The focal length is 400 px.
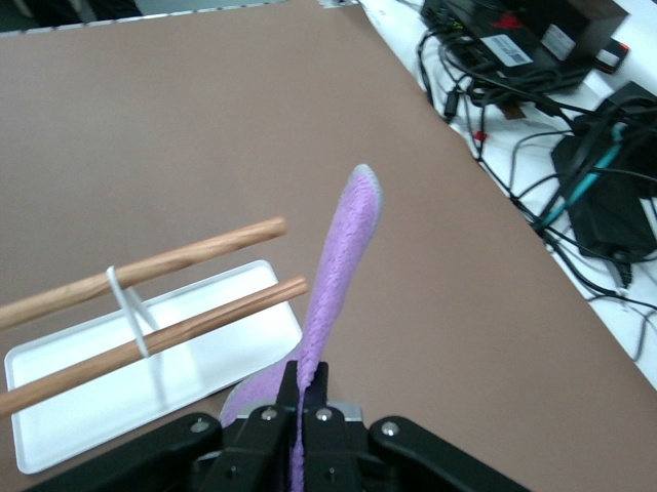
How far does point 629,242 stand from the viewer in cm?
47.6

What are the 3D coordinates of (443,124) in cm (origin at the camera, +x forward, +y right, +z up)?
(57.3, 16.2, 18.2)

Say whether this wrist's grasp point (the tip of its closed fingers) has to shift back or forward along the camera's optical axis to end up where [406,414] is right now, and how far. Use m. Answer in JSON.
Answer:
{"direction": "forward", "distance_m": 0.202}

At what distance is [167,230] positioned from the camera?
0.430 meters

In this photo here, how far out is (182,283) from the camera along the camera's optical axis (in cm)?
40.1

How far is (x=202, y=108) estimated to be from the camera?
52.5cm

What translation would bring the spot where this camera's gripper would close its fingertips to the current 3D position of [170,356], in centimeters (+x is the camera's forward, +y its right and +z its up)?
(19.6, -13.6, -3.4)

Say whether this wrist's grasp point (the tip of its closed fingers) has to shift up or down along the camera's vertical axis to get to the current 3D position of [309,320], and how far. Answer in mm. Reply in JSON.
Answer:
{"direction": "up", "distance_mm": 36}

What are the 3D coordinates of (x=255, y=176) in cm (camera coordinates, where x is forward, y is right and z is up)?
(48.0, -9.2, 8.9)

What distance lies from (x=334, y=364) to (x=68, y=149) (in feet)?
1.300

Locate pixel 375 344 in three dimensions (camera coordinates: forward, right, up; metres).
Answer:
(0.395, 0.043, -0.094)

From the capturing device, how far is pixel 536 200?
0.526 meters

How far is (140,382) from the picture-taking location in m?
0.346

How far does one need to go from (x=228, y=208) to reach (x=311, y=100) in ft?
0.701

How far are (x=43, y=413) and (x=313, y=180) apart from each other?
0.348 meters

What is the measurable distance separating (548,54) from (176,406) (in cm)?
71.0

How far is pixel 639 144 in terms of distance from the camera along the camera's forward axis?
519 millimetres

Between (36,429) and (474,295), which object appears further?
(474,295)

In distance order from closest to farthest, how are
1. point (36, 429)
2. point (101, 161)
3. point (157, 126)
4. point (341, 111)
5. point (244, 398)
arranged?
point (244, 398)
point (36, 429)
point (101, 161)
point (157, 126)
point (341, 111)

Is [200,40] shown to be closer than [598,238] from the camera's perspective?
No

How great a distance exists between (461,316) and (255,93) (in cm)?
39.9

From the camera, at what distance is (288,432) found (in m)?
0.119

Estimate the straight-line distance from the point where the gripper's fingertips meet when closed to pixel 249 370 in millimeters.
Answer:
212

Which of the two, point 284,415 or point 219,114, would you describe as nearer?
point 284,415

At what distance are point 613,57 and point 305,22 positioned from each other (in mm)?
528

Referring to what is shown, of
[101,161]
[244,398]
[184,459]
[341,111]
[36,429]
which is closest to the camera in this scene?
[184,459]

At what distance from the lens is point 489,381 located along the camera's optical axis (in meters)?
0.392
